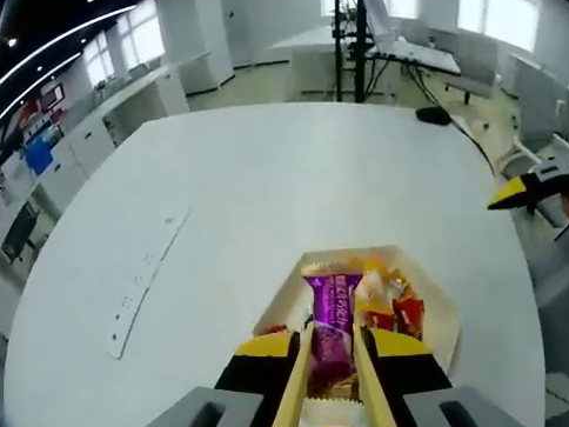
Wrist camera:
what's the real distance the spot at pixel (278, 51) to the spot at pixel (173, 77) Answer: A straight line from the spot at pixel (278, 51) to the spot at pixel (173, 77) would be 143.0 centimeters long.
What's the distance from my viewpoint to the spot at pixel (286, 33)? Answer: Measured from the camera, the spot at pixel (286, 33) is 349.1 centimeters away.
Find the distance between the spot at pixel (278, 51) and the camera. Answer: The spot at pixel (278, 51) sits 175.4 centimeters from the camera.
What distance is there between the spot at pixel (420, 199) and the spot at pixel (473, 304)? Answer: The spot at pixel (473, 304) lies at a distance from the spot at pixel (420, 199) of about 19.1 centimeters.
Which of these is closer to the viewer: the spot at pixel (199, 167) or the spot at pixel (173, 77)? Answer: Of the spot at pixel (199, 167) and the spot at pixel (173, 77), nearest the camera position is the spot at pixel (199, 167).
